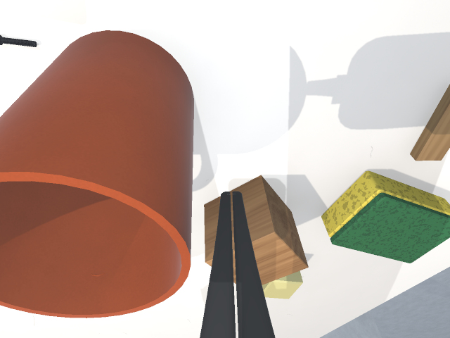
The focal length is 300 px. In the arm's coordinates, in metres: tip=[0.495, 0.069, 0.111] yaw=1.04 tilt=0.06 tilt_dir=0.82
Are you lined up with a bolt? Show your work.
Bolt: at (17, 41)
Spot straight below the gripper: (219, 89)
Offset right in the image ≈ -0.098 m
Offset up in the image ≈ 0.034 m
Image right, in the arm's axes = (cos(yaw), sin(yaw)) = (cos(1.04), sin(1.04)) = (0.506, 0.862)
Image up, in the arm's axes = (-sin(yaw), cos(yaw)) = (-0.862, 0.506)
Move = offset right · image right + offset up · image up = -0.098 · (0.506, 0.862) + 0.034 · (-0.862, 0.506) = (-0.079, -0.067) m
Goal = tip + move = (0.495, 0.069) + (-0.079, -0.067) = (0.416, 0.002) m
Length of the move = √((-0.079)² + (-0.067)²) = 0.104 m
Lined up (within 0.02 m)? 0.104 ≥ 0.02, so no
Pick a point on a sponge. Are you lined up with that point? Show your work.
Sponge: at (388, 219)
Spot straight below the gripper: (219, 89)
Offset right in the image ≈ 0.119 m
Offset up in the image ≈ -0.096 m
Image right, in the arm's axes = (cos(yaw), sin(yaw)) = (cos(1.04), sin(1.04)) = (0.506, 0.862)
Image up, in the arm's axes = (-sin(yaw), cos(yaw)) = (-0.862, 0.506)
Move = offset right · image right + offset up · image up = 0.119 · (0.506, 0.862) + (-0.096) · (-0.862, 0.506) = (0.143, 0.054) m
Goal = tip + move = (0.495, 0.069) + (0.143, 0.054) = (0.638, 0.123) m
Length of the move = √(0.143² + 0.054²) = 0.153 m
Lined up (within 0.02 m)? 0.153 ≥ 0.02, so no
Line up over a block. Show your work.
Block: at (264, 231)
Spot straight below the gripper: (219, 89)
Offset right in the image ≈ 0.023 m
Offset up in the image ≈ -0.073 m
Image right, in the arm's axes = (cos(yaw), sin(yaw)) = (cos(1.04), sin(1.04)) = (0.506, 0.862)
Image up, in the arm's axes = (-sin(yaw), cos(yaw)) = (-0.862, 0.506)
Move = offset right · image right + offset up · image up = 0.023 · (0.506, 0.862) + (-0.073) · (-0.862, 0.506) = (0.075, -0.017) m
Goal = tip + move = (0.495, 0.069) + (0.075, -0.017) = (0.570, 0.052) m
Length of the move = √(0.075² + (-0.017)²) = 0.077 m
Already lined up (within 0.02 m)? 0.077 ≥ 0.02, so no
